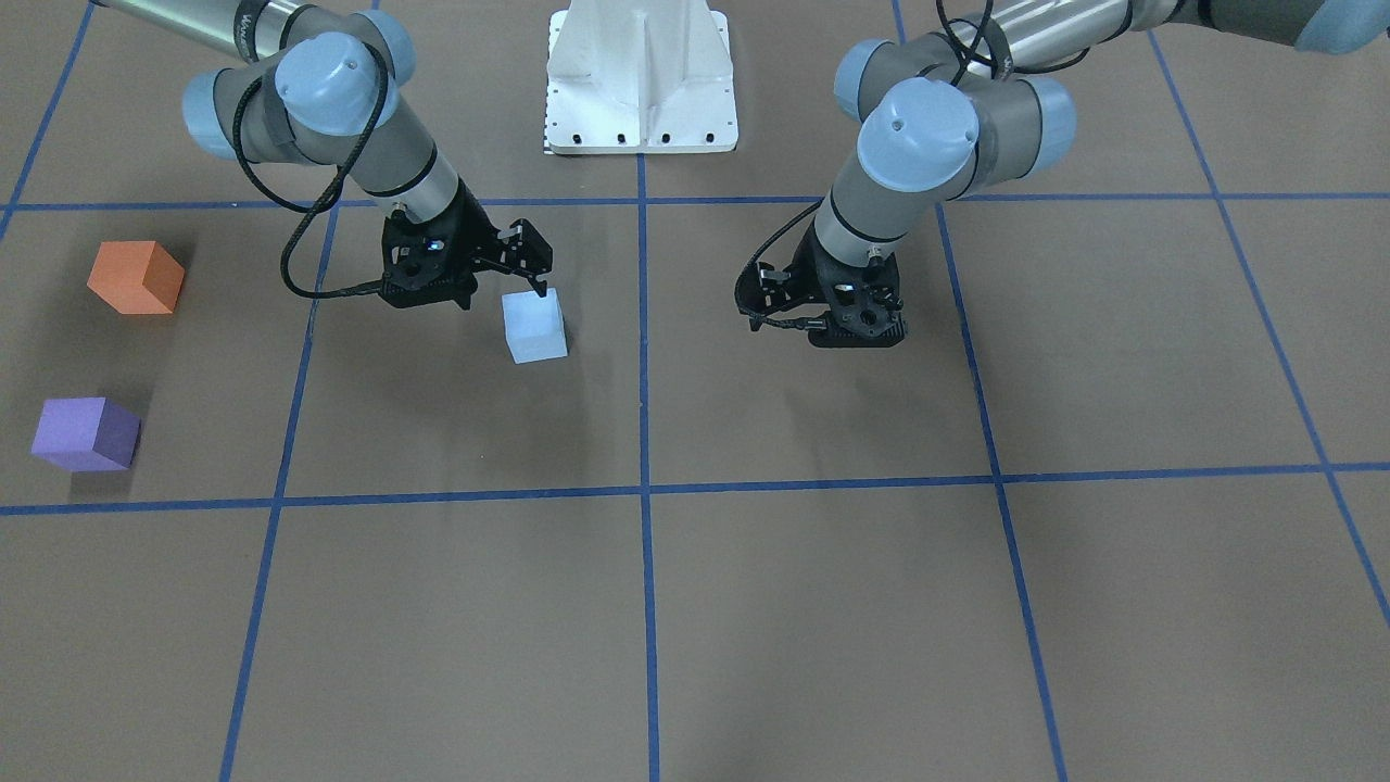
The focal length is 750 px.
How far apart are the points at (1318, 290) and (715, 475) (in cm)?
84.9
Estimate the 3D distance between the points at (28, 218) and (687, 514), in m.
0.899
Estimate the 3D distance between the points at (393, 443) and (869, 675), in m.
0.571
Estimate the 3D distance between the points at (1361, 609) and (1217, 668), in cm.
18.9
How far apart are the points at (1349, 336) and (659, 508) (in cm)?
91.4
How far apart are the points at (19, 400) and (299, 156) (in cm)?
53.3
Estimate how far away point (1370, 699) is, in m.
0.779
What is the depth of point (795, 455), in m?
0.859
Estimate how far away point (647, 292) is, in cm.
94.2
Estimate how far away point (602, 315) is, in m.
0.925
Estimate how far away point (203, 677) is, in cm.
73.4
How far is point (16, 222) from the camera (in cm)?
93.0
